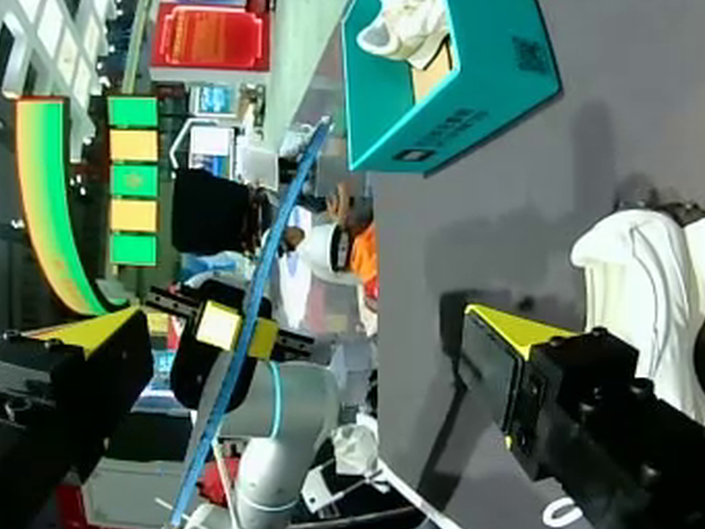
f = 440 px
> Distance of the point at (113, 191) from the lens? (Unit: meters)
About 7.03 m
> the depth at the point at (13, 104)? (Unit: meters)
About 5.55 m
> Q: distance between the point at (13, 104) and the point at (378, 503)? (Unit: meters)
About 7.88 m
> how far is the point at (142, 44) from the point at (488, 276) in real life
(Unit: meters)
About 8.72 m
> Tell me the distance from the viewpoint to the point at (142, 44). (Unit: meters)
About 6.99 m
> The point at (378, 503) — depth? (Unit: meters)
About 2.01 m
